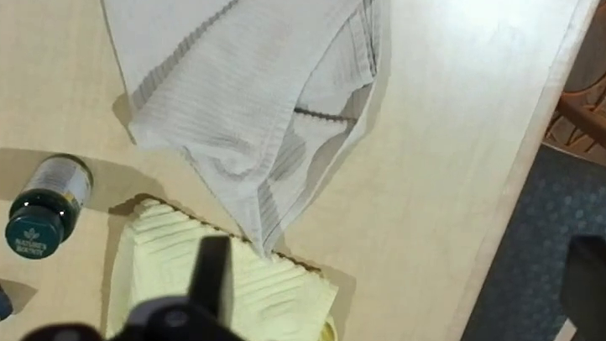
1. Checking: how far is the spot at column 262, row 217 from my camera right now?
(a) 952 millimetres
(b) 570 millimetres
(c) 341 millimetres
(b) 570 millimetres
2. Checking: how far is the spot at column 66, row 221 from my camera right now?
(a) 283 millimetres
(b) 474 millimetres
(b) 474 millimetres
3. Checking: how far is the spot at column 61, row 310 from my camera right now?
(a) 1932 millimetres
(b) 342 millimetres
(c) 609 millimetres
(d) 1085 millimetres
(c) 609 millimetres
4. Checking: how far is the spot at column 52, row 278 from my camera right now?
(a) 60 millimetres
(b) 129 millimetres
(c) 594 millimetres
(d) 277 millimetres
(c) 594 millimetres
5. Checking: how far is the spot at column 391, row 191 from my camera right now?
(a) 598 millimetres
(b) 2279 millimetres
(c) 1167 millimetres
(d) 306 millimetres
(a) 598 millimetres
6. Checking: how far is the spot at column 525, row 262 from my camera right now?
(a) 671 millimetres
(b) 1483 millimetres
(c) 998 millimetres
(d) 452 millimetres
(c) 998 millimetres
